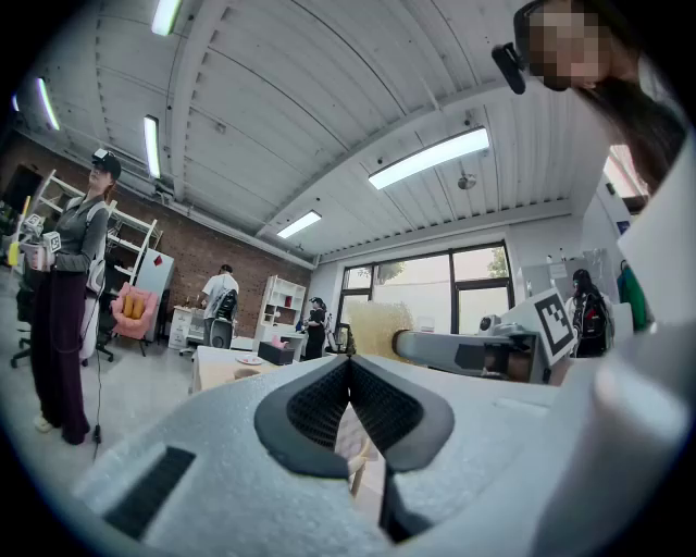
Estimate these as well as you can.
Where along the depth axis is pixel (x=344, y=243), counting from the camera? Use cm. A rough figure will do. Around 393 cm.
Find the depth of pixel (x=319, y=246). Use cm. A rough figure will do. About 423 cm.
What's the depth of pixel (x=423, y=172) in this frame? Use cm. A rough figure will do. About 176 cm.
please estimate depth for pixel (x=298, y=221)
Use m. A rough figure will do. The camera is 2.58 m from pixel (x=298, y=221).
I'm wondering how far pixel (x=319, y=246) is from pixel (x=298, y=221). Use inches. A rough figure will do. Looks like 65 in.
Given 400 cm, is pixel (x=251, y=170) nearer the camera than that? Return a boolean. True
